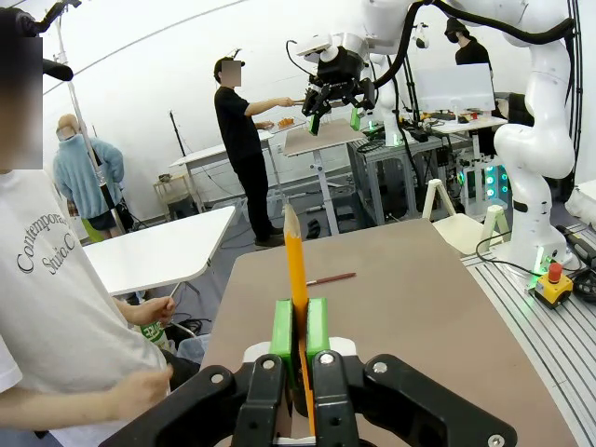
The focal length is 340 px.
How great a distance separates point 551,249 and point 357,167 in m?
2.454

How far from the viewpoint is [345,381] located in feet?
0.334

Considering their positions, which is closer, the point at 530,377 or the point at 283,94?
the point at 530,377

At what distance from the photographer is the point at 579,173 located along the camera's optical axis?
7.138 feet

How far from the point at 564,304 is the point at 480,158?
2205 millimetres

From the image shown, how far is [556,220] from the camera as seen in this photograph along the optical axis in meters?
2.328

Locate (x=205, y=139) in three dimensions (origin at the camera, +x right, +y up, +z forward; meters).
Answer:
(-1.272, 1.233, 4.273)

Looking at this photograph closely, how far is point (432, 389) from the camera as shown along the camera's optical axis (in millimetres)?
94

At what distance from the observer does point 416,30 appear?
250.2 centimetres

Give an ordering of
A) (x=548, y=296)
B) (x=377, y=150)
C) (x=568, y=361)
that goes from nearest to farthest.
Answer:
(x=568, y=361)
(x=548, y=296)
(x=377, y=150)

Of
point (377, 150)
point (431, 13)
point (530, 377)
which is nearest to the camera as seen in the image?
point (530, 377)

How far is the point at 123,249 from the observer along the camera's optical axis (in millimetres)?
1398

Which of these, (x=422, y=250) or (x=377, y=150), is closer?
(x=422, y=250)

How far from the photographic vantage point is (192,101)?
406.5 centimetres

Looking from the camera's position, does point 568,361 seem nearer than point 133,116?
Yes

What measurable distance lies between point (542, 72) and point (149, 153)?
466.8 centimetres

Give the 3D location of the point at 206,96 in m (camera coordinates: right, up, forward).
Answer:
(-1.228, 1.760, 4.040)

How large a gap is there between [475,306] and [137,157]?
187.76 inches

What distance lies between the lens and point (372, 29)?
60.6 cm

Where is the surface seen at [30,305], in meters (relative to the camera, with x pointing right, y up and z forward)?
(-0.402, -0.110, 0.379)

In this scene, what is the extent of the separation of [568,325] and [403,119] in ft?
8.939

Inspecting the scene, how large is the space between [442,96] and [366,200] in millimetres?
1127

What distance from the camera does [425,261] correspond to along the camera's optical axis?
787 millimetres
